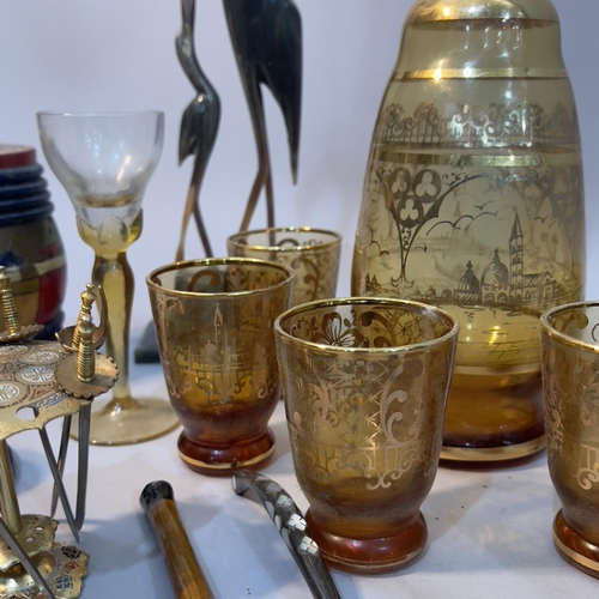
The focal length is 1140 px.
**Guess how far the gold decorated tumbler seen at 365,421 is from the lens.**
13.5 inches

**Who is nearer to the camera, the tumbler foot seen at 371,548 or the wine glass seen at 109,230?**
the tumbler foot

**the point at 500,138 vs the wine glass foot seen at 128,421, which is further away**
the wine glass foot seen at 128,421

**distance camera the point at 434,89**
15.9 inches

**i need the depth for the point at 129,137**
17.8 inches

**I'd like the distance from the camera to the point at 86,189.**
17.9 inches

